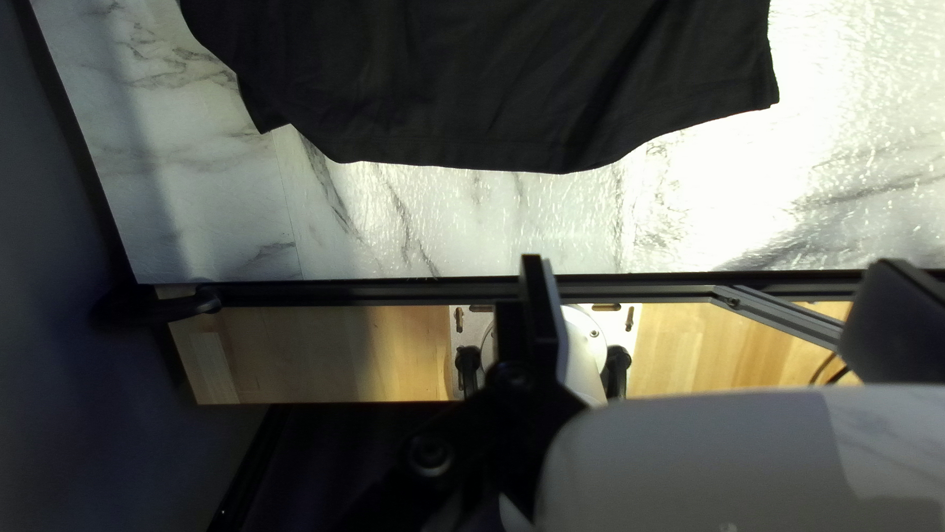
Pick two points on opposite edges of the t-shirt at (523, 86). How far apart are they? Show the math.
Real size ≈ 40.8 cm
Endpoints: (238, 86), (776, 86)
Size in the image = 776 - 238 = 538 px
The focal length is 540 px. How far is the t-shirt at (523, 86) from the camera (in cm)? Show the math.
Distance = focal length · real size / size in the image = 540 · 40.8 / 538 = 41.0 cm
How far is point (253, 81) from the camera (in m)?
0.399
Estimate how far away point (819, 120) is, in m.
0.429
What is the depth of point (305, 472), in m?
0.797
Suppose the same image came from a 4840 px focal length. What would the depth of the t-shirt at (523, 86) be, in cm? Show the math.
Distance = focal length · real size / size in the image = 4840 · 40.8 / 538 = 367.0 cm
